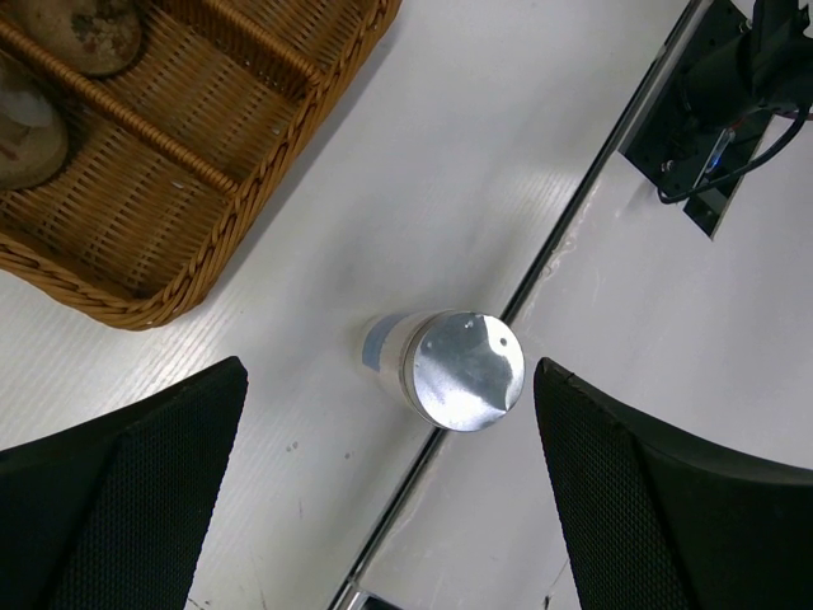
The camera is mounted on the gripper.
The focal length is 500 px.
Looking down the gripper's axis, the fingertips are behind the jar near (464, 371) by 4.4 cm.
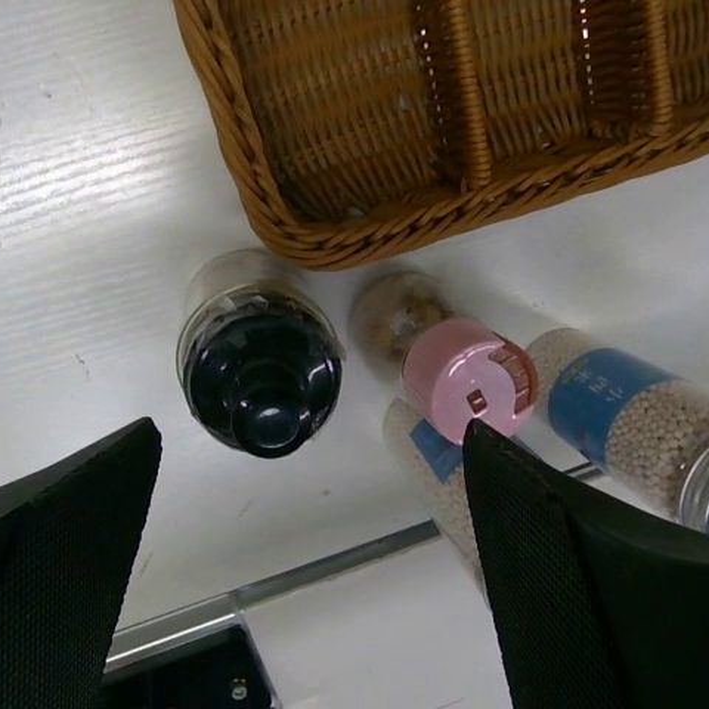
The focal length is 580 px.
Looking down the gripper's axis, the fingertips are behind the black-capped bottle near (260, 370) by 3.7 cm.
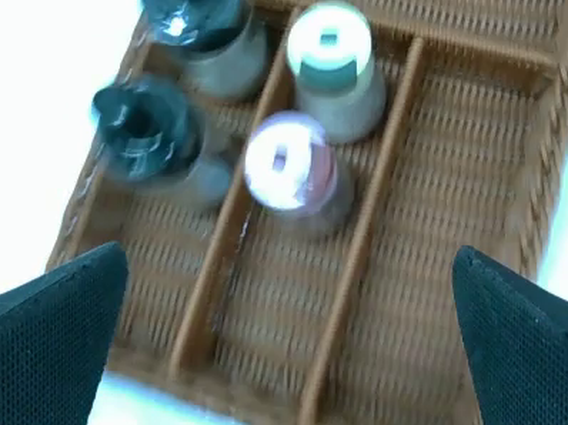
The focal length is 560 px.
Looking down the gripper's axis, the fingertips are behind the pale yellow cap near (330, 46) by 17.5 cm.
